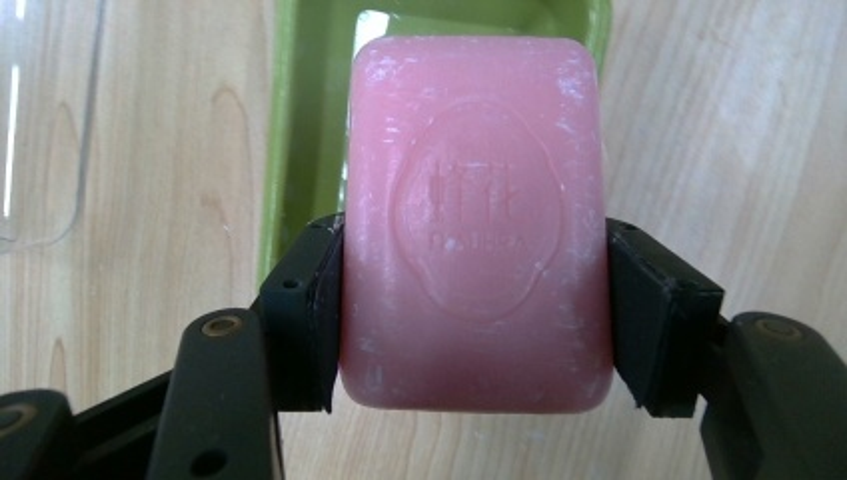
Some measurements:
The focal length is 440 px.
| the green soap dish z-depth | 13.2 cm |
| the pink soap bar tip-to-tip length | 6.5 cm |
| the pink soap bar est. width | 4.6 cm |
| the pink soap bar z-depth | 7.2 cm |
